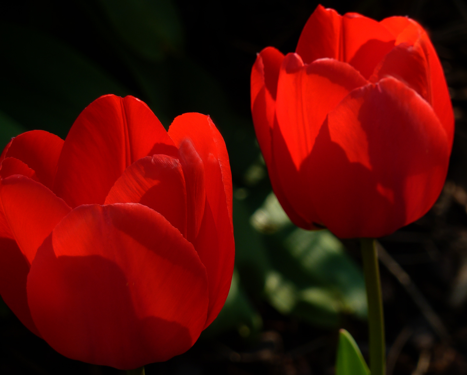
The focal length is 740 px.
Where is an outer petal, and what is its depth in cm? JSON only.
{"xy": [215, 203], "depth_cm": 18.3}
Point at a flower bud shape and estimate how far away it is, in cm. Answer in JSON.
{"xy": [353, 124], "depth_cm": 20.8}
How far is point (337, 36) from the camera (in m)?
0.24
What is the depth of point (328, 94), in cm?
21.7
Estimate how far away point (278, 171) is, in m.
0.22
